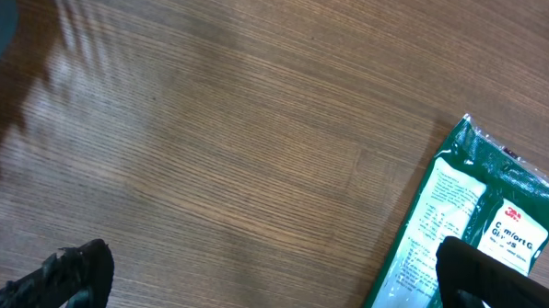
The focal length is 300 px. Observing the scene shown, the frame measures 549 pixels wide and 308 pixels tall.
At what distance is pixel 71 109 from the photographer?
0.220 metres

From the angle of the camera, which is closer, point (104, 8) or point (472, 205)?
point (104, 8)

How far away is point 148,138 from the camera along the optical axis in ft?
0.748

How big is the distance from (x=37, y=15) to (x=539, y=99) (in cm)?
46.2

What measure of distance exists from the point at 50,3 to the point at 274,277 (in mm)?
269

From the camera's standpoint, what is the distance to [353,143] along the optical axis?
10.18 inches

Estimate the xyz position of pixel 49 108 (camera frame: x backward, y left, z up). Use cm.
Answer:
(-21.7, 16.3, 3.3)

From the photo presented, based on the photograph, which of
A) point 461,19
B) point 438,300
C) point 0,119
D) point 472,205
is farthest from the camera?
point 461,19

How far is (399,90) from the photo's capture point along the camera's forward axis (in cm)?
27.2

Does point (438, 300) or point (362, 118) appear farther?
point (362, 118)

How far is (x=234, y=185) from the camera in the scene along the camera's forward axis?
23.6 centimetres

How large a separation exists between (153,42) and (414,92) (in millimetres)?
232

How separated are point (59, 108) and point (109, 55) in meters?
0.052

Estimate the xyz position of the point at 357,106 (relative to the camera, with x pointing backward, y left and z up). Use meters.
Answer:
(-0.263, -0.074, 0.042)

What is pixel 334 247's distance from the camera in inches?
9.72

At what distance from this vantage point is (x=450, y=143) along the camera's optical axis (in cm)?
27.1

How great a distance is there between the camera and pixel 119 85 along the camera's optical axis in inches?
8.96

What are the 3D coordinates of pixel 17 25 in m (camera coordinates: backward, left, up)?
(-0.219, 0.186, 0.094)

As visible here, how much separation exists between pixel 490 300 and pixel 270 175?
188 millimetres

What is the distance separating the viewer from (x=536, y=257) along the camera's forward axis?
0.268 m

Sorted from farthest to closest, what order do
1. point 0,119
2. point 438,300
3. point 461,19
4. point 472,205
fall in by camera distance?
1. point 461,19
2. point 472,205
3. point 0,119
4. point 438,300

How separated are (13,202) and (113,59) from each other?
0.400ft

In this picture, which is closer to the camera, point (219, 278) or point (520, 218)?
point (219, 278)
